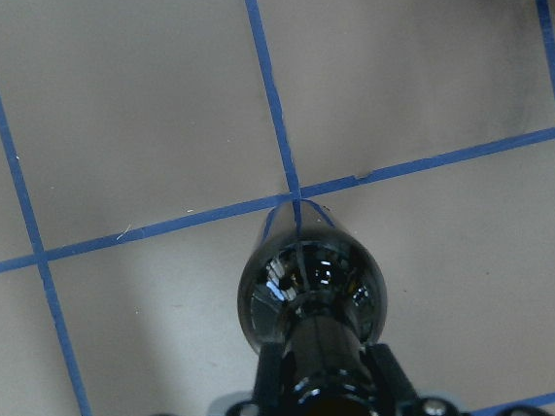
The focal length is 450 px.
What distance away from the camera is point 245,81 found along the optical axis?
39.2cm

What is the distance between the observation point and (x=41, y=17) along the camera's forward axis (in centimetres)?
39.6

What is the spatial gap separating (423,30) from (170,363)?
1.230 feet

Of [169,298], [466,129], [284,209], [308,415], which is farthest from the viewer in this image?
[169,298]

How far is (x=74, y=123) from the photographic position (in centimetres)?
40.5

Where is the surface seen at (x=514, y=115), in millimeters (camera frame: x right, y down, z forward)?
(207, -81, 382)

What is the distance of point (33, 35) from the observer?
39.8 cm

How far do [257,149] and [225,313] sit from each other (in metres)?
0.153

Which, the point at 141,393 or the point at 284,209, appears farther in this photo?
the point at 141,393

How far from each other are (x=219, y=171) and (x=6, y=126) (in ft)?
0.638

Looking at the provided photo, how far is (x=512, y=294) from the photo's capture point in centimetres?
39.9

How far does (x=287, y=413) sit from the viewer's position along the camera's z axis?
0.114 metres

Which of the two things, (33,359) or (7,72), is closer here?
(7,72)

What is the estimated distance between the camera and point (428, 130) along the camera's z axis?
38.8cm

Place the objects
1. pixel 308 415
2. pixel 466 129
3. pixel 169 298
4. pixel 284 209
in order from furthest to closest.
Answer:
pixel 169 298 → pixel 466 129 → pixel 284 209 → pixel 308 415

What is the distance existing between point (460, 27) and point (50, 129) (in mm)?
370

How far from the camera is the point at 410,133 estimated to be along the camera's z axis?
0.389 meters

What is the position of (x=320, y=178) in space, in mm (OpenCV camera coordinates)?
(38, -26, 397)

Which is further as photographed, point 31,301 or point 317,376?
point 31,301

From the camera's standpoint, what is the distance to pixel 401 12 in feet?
1.242

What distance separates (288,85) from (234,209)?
4.70 inches

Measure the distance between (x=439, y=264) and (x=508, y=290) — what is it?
0.220 feet

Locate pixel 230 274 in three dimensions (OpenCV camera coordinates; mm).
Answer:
(-42, 61, 411)
